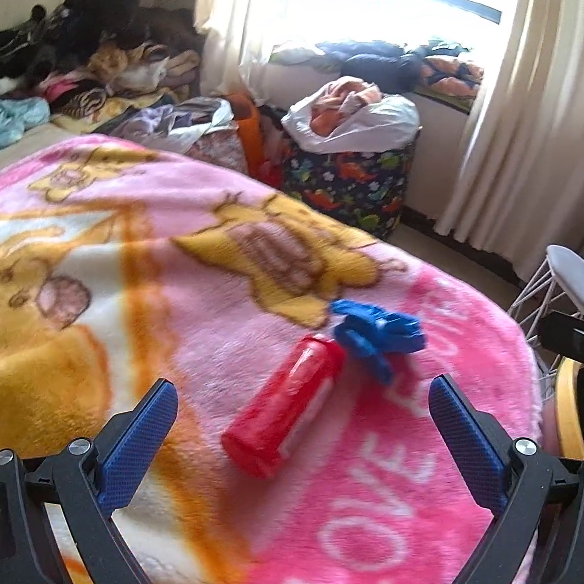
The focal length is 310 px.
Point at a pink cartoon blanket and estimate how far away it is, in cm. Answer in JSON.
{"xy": [102, 267], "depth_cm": 22.5}
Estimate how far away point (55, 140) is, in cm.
62.7
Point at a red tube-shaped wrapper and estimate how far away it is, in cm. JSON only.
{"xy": [264, 435], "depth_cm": 13.8}
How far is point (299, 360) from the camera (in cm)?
17.8
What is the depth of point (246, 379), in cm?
18.6
